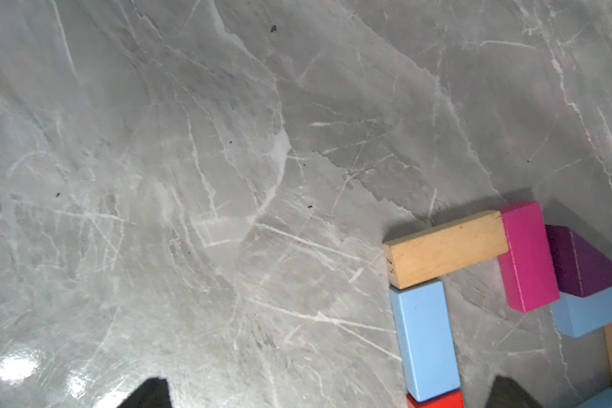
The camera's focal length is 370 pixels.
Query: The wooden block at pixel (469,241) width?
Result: ~2.7 centimeters
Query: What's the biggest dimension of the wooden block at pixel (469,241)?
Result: ~7.7 centimeters
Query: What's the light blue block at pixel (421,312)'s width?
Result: ~3.2 centimeters
